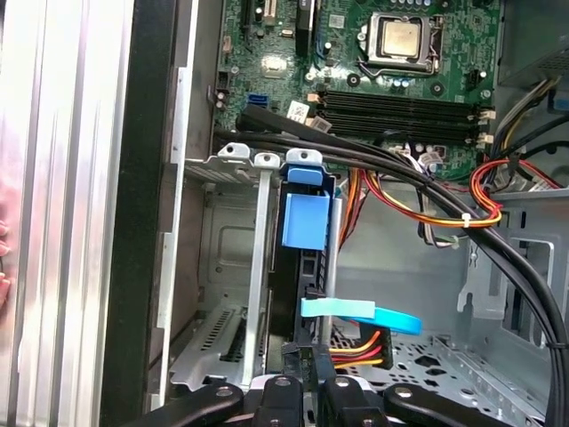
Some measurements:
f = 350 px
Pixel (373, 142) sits 28.6 cm from the camera.
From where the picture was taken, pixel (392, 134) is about 30.1 cm away.
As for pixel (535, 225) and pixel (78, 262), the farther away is pixel (78, 262).
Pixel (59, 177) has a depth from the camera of 32.7 cm.
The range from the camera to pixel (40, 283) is 33.0 cm.
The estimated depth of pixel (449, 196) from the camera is 24.4 cm.
